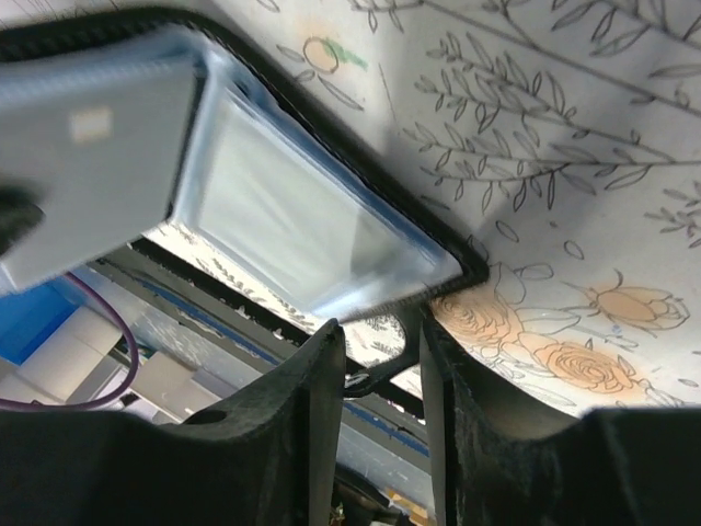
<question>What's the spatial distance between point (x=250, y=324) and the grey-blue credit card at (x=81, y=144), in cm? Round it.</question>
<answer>Around 20 cm, point to point.</answer>
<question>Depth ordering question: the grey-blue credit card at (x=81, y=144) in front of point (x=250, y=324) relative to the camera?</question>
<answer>Yes.</answer>
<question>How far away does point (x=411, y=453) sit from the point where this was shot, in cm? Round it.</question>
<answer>Its depth is about 34 cm.</answer>
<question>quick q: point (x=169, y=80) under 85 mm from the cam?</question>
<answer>No.</answer>
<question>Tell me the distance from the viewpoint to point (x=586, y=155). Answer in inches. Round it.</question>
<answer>3 in from the camera.</answer>
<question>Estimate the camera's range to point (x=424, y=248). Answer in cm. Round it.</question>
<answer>12 cm or so.</answer>
